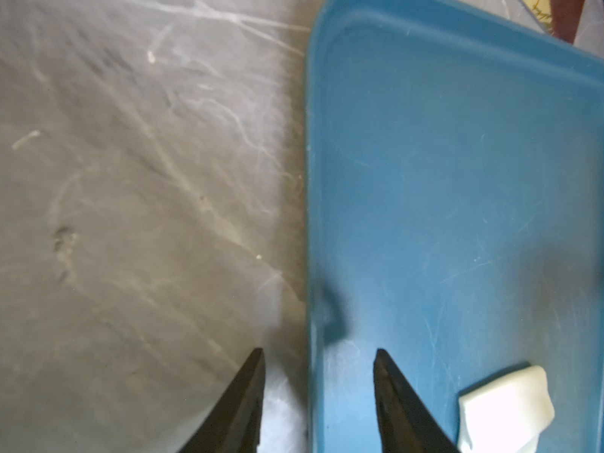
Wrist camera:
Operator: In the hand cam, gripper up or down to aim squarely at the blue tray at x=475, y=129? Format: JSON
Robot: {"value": "up"}
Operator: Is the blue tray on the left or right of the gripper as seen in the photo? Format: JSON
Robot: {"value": "right"}
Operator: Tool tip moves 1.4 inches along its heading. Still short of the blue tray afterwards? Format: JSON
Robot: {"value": true}
